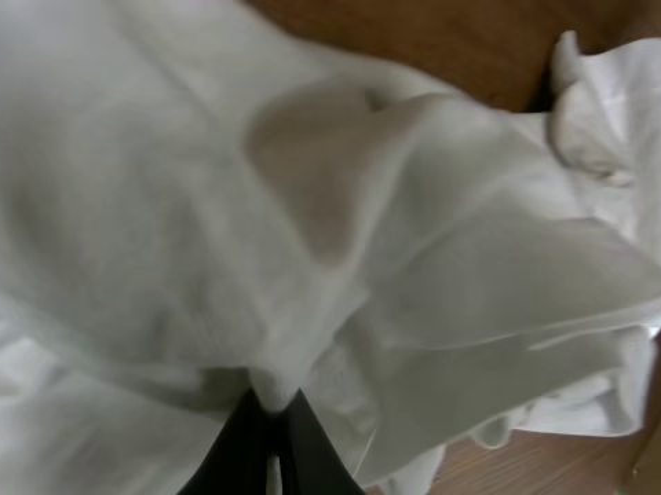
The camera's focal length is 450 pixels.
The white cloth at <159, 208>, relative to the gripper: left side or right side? left
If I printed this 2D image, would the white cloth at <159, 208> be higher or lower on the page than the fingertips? higher
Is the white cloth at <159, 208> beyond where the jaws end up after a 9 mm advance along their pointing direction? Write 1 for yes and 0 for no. 1
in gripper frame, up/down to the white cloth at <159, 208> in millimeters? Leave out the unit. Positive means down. -37
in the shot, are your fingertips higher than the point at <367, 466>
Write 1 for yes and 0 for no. 1
